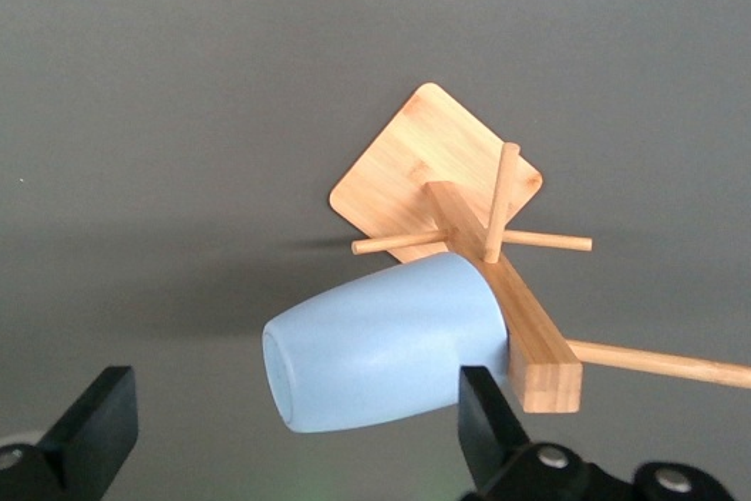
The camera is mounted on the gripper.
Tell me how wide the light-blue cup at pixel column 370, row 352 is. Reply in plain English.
68 mm, roughly.
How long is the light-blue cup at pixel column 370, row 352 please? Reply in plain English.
Best guess, 114 mm.
